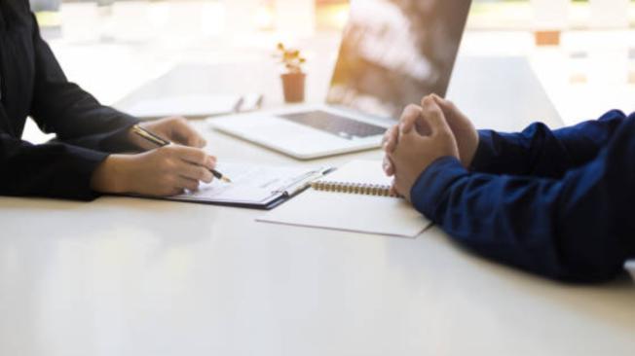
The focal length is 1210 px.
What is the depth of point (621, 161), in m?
1.142
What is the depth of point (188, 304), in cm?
117.0
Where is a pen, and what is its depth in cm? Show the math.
Pixel: (166, 143)
Opposite edges: (132, 126), (231, 182)
Apparent size = √((231 - 132)² + (182 - 126)²) = 114 px
True size ≈ 14.9 cm
Distance = focal length · true size / apparent size = 1210 · 14.9 / 114 = 158.1 cm
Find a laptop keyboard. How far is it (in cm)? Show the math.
Pixel: (335, 124)
Opposite edges: (279, 116), (383, 133)
Apparent size = √((383 - 279)² + (133 - 116)²) = 105 px
True size ≈ 16.0 cm
Distance = focal length · true size / apparent size = 1210 · 16.0 / 105 = 184.4 cm
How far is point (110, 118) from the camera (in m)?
1.751
